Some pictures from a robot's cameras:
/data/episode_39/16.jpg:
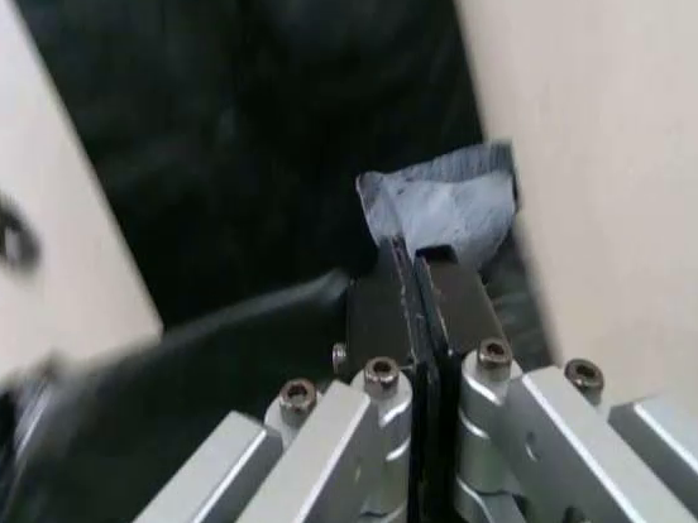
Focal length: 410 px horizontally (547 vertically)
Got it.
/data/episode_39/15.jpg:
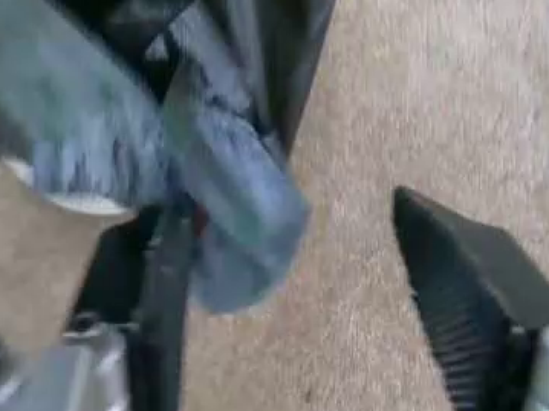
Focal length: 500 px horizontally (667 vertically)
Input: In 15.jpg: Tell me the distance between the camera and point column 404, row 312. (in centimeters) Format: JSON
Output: {"estimate_cm": 37}
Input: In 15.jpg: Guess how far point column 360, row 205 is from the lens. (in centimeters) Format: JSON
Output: {"estimate_cm": 40}
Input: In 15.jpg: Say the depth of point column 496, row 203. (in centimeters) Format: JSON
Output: {"estimate_cm": 41}
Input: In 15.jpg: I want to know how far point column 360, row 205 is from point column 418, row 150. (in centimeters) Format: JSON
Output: {"estimate_cm": 6}
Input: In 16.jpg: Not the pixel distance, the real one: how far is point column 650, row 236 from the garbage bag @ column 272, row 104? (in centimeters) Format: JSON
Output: {"estimate_cm": 34}
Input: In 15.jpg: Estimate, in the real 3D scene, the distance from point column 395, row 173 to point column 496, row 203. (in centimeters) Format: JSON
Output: {"estimate_cm": 8}
